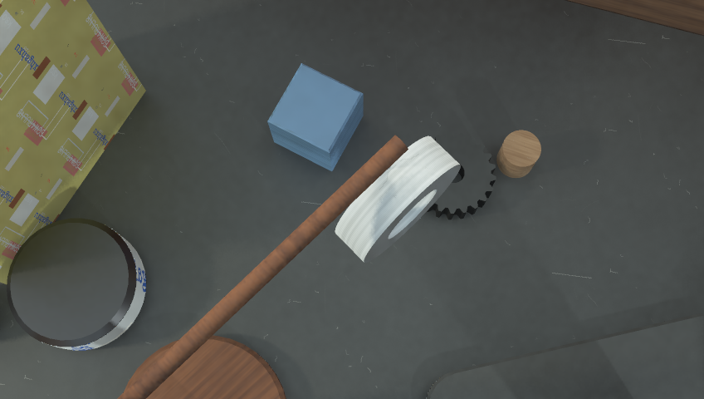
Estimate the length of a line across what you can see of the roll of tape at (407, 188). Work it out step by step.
True size: about 6.1 cm
Endpoints: (349, 246), (445, 151)
Apparent size = sqrt((445 - 349)^2 + (246 - 151)^2) = 135 px
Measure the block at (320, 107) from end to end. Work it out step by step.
True size: about 5.8 cm
Endpoints: (297, 153), (335, 79)
Apparent size = sqrt((335 - 297)^2 + (153 - 79)^2) = 83 px
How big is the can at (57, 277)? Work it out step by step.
True size: about 8.8 cm
Endpoints: (11, 262), (141, 306)
Apparent size = sqrt((141 - 11)^2 + (306 - 262)^2) = 137 px
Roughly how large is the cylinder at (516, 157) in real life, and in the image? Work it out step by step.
True size: about 3.4 cm
Endpoints: (508, 175), (529, 132)
Apparent size = sqrt((529 - 508)^2 + (175 - 132)^2) = 48 px
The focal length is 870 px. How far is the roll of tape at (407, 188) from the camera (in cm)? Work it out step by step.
Depth = focal length * true size / apparent size = 870 * 6.1 / 135 = 39.3 cm
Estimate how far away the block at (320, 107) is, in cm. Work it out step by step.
Depth = focal length * true size / apparent size = 870 * 5.8 / 83 = 60.8 cm
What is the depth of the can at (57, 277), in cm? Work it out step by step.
Depth = focal length * true size / apparent size = 870 * 8.8 / 137 = 55.9 cm
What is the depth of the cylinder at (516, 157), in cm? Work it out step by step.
Depth = focal length * true size / apparent size = 870 * 3.4 / 48 = 61.6 cm
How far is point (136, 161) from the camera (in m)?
0.619
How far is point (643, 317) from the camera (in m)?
0.587
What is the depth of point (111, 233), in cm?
57.2
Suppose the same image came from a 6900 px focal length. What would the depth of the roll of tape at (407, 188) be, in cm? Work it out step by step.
Depth = focal length * true size / apparent size = 6900 * 6.1 / 135 = 311.8 cm
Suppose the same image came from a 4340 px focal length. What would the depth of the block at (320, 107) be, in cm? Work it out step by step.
Depth = focal length * true size / apparent size = 4340 * 5.8 / 83 = 303.3 cm
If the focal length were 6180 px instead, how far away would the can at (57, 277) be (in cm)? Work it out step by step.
Depth = focal length * true size / apparent size = 6180 * 8.8 / 137 = 397.0 cm
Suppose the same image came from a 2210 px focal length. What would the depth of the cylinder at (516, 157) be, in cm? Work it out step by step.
Depth = focal length * true size / apparent size = 2210 * 3.4 / 48 = 156.5 cm
